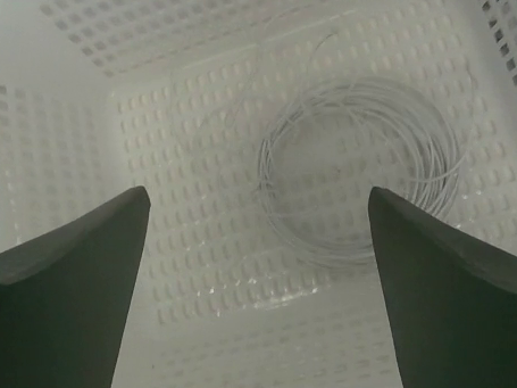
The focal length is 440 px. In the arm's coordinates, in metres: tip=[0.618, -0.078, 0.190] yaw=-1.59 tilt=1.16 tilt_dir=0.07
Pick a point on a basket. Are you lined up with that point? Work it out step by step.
Basket: at (100, 62)
Spot straight below the gripper: (304, 240)
Offset right in the picture ≈ -0.143 m
Offset up in the picture ≈ 0.129 m
Picture right, in the arm's axes = (cos(yaw), sin(yaw)) = (cos(-1.59), sin(-1.59)) = (-0.019, -1.000)
Picture up, in the arm's axes = (-sin(yaw), cos(yaw)) = (1.000, -0.019)
Move = offset right * picture right + offset up * picture up = -0.143 * (-0.019, -1.000) + 0.129 * (1.000, -0.019) = (0.132, 0.141) m
Target = tip + move = (0.618, -0.078) + (0.132, 0.141) = (0.750, 0.063) m
Distance to move = sqrt(0.132^2 + 0.141^2) = 0.193 m
Lined up (within 0.02 m)? 0.193 >= 0.02, so no
